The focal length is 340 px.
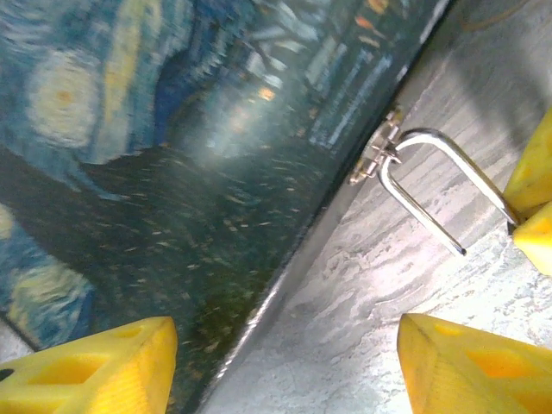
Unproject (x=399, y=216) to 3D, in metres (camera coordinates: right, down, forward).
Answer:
(0.055, 0.004, 0.157)

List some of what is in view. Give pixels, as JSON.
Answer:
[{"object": "shackle", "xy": [420, 217]}]

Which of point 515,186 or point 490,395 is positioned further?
point 515,186

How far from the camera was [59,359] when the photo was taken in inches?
2.72

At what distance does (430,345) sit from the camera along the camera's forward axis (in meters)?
0.07

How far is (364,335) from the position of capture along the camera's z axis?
166 millimetres

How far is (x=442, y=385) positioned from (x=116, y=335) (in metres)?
0.07

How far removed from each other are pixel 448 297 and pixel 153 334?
0.13 m

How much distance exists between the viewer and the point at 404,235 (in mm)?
157

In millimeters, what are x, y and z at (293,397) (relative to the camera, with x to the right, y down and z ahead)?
(7, 102, 181)

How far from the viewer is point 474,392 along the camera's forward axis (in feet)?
0.19

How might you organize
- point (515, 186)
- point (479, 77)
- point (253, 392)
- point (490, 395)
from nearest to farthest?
point (490, 395) → point (515, 186) → point (479, 77) → point (253, 392)

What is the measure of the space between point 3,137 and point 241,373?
0.17m

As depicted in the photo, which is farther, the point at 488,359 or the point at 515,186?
the point at 515,186

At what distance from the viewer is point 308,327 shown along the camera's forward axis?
176 mm

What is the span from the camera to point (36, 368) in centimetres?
6.5

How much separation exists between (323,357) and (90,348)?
0.13 meters

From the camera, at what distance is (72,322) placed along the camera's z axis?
0.14 metres
